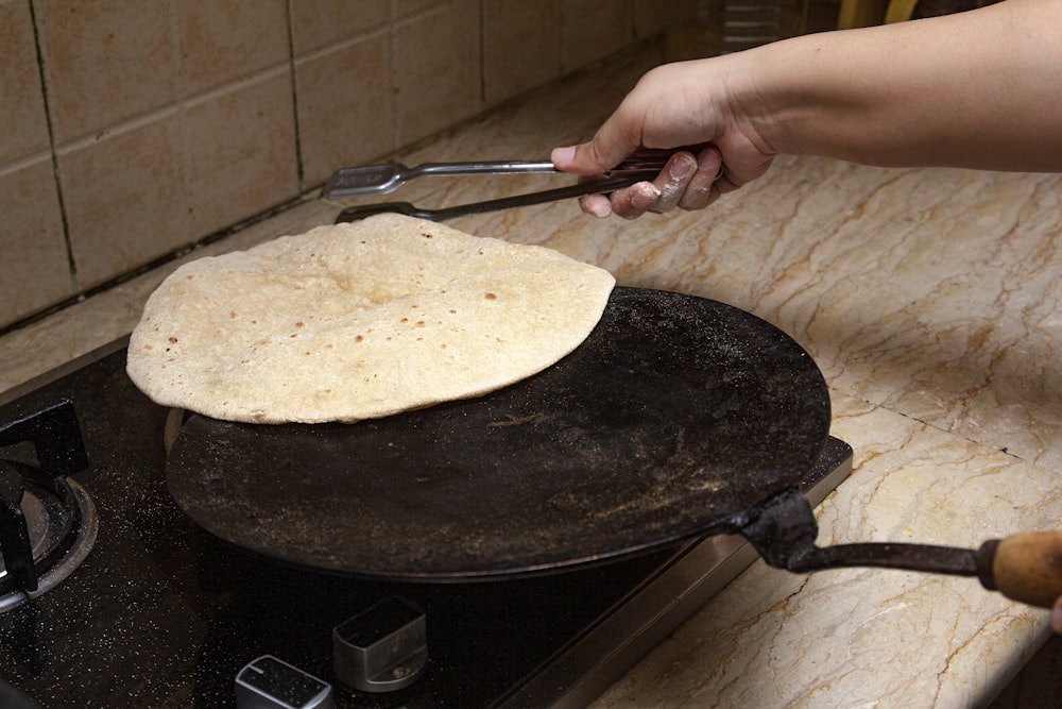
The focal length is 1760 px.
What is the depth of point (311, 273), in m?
0.819
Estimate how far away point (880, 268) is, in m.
0.961
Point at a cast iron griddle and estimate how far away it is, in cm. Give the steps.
Location: (527, 458)
Edge pixels: (192, 517), (824, 394)
Apparent span = √((824 - 192)² + (517 - 394)²) = 644 px
Real span ≈ 25.7 cm
Distance = focal length · real span / apparent span = 1760 · 25.7 / 644 = 70.2 cm
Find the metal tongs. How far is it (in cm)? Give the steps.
Location: (405, 173)
Edge pixels: (322, 192), (663, 167)
Apparent span = √((663 - 322)² + (192 - 167)²) = 342 px
Real span ≈ 16.8 cm
Distance = focal length · real span / apparent span = 1760 · 16.8 / 342 = 86.5 cm
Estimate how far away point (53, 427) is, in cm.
71.7
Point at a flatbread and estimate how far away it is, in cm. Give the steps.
Location: (360, 321)
Edge pixels: (131, 347), (606, 296)
Apparent span = √((606 - 131)² + (347 - 296)²) = 478 px
Real span ≈ 21.0 cm
Distance = focal length · real span / apparent span = 1760 · 21.0 / 478 = 77.3 cm
